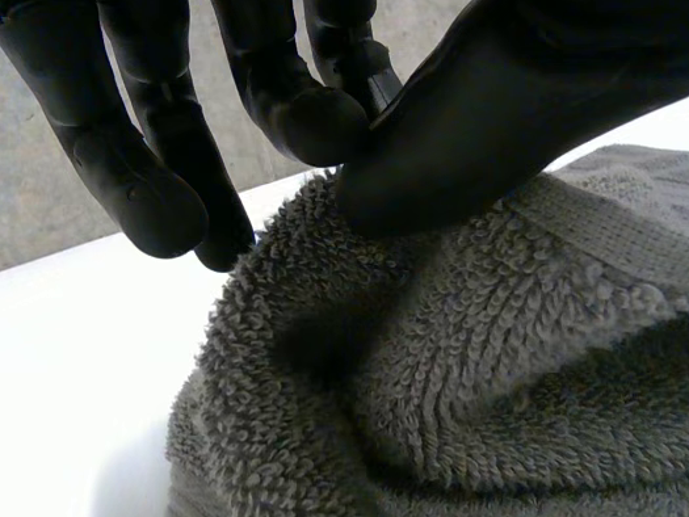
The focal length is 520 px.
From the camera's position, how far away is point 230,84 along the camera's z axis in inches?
24.93

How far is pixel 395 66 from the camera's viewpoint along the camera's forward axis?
28.65 inches

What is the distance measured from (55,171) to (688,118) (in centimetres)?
70.9

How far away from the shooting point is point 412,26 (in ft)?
2.37

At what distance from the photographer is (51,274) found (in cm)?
51.3

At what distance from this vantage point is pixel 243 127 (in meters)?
0.65

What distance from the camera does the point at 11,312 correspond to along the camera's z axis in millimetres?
433

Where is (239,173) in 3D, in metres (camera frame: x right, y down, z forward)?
(-0.137, -0.110, 0.667)

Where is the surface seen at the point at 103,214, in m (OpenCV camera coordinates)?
(-0.290, -0.053, 0.602)

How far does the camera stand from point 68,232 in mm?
592

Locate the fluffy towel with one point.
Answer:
(473, 400)

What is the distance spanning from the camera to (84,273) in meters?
0.49
